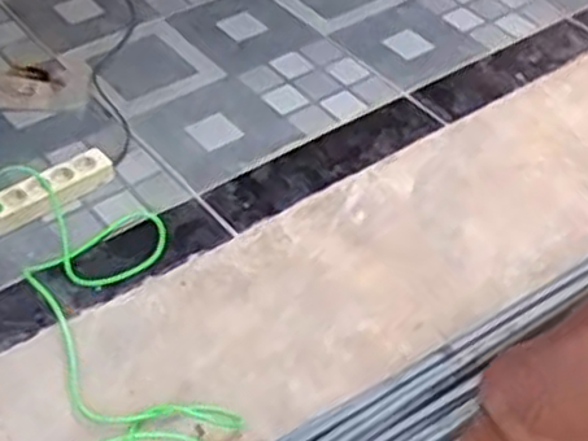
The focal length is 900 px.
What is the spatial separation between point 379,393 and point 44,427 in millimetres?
464

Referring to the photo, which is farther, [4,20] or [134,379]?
[4,20]

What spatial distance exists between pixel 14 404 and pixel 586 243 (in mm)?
1033

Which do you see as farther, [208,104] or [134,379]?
[208,104]

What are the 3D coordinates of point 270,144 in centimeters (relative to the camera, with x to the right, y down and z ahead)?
(-4.5, -14.4, 171.8)

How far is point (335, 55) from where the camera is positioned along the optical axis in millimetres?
1936

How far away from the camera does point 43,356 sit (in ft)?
4.255

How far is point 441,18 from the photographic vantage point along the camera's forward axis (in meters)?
2.084

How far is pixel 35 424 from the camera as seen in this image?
3.984ft

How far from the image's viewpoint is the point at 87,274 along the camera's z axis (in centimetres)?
142.6

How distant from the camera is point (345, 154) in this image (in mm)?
1696

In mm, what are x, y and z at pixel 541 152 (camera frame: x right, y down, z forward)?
(494, -135, 1795)

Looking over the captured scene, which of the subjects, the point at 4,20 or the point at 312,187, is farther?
the point at 4,20

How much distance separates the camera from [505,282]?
156.5 centimetres

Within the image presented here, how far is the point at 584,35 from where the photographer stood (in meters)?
2.099

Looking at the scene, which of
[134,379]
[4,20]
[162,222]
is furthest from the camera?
[4,20]

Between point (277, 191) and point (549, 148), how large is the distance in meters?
0.584

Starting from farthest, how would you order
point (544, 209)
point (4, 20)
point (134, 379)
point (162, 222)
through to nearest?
1. point (4, 20)
2. point (544, 209)
3. point (162, 222)
4. point (134, 379)

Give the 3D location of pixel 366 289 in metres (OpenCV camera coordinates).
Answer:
(0.122, 0.117, 1.500)

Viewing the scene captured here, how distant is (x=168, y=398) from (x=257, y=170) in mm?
504

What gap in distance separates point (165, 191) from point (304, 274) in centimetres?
29.1

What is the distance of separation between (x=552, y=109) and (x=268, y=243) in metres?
0.742

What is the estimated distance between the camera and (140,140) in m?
1.661
